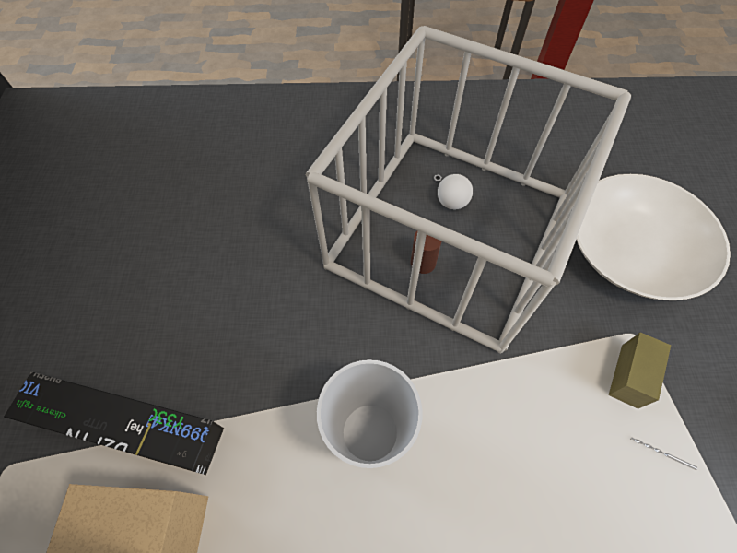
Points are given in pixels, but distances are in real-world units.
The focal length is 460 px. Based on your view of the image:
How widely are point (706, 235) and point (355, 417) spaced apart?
450 millimetres

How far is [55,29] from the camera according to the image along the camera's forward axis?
202.8cm

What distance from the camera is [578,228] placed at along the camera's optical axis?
1.199 ft

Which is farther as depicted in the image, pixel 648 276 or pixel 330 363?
pixel 648 276

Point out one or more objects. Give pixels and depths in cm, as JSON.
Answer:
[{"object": "block", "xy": [640, 370], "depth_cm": 43.7}, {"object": "box", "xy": [117, 422], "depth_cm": 41.7}, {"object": "ball", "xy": [455, 192], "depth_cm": 54.2}]

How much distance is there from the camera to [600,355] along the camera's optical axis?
48.4cm

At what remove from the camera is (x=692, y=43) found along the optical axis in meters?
1.95

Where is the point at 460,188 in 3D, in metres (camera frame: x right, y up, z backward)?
(0.109, 0.104, -0.542)

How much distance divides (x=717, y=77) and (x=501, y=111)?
425mm

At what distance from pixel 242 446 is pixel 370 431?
125mm

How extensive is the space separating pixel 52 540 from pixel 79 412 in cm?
11.5

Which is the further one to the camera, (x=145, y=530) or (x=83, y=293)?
(x=83, y=293)

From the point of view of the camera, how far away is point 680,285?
508 mm

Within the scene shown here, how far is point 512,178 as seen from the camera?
59.0cm

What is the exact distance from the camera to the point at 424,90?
68.0cm

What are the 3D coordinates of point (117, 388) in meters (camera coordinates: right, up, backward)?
(-0.260, -0.116, -0.473)

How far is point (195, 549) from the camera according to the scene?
398 millimetres
